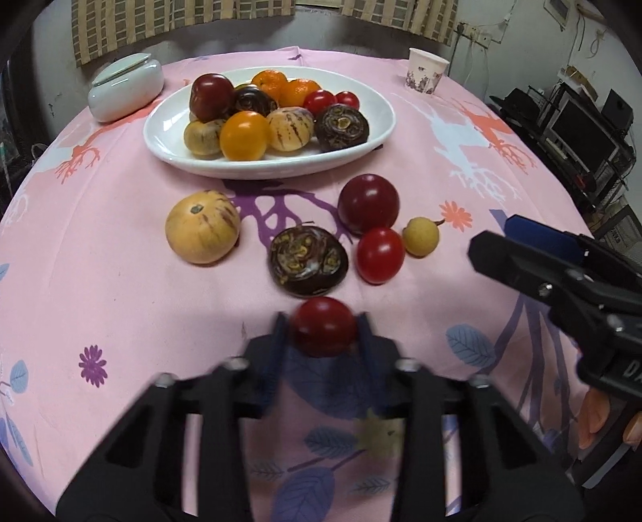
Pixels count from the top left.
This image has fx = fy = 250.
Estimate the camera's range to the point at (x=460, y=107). Approximately 34.8 cm
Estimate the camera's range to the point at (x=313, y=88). Approximately 19.4 cm
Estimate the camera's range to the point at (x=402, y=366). Approximately 7.6 cm
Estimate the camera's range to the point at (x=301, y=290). Approximately 12.5 cm
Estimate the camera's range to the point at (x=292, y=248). Approximately 12.9 cm
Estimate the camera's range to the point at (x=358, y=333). Approximately 10.9 cm
